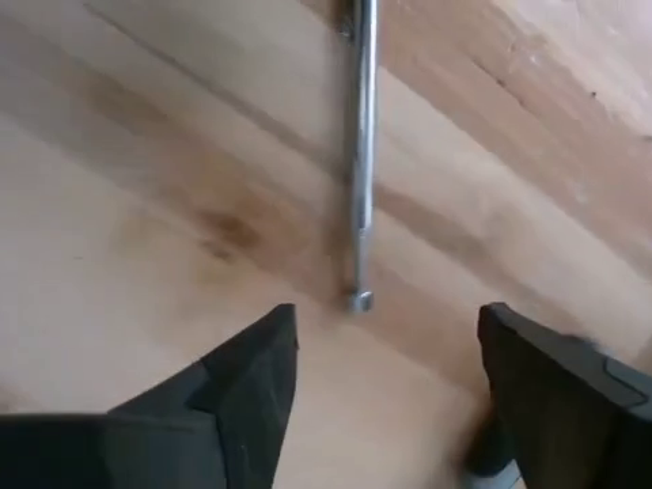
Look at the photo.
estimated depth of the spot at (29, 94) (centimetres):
15
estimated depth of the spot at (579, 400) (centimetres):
6
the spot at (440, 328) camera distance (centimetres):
18
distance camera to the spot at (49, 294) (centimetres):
16
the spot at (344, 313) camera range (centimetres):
17
